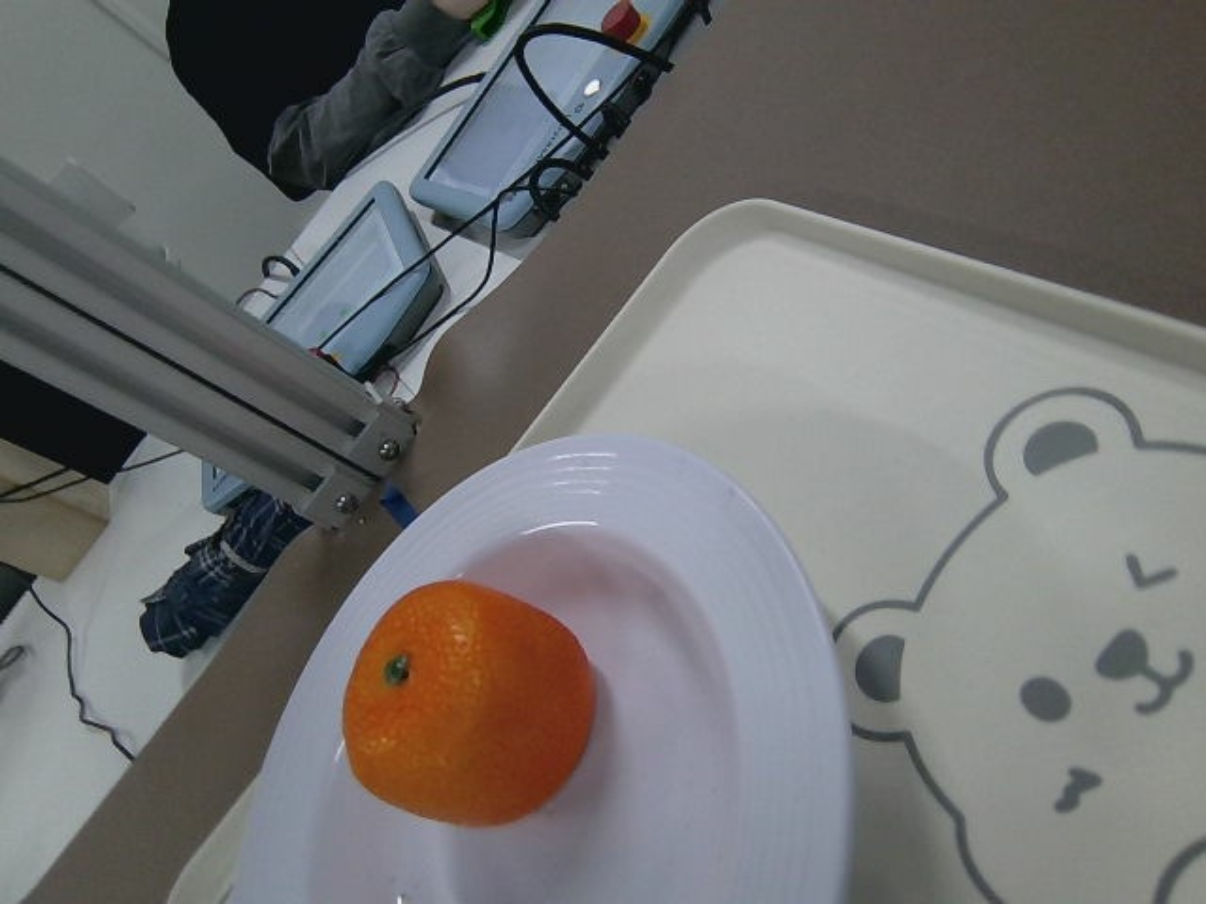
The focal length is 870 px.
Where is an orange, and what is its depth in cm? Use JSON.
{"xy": [472, 686], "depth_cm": 20.6}
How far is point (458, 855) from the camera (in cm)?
24.3
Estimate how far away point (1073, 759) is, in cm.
18.3
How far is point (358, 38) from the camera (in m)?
1.165
